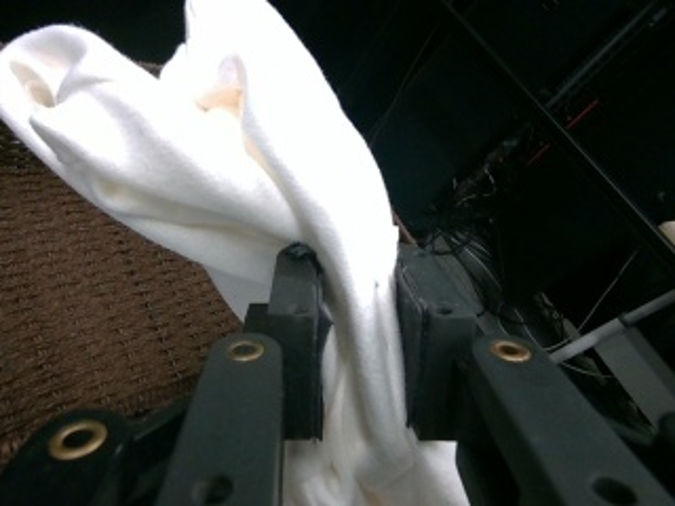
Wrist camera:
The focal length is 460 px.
> is there a white cloth here
True or false?
True.
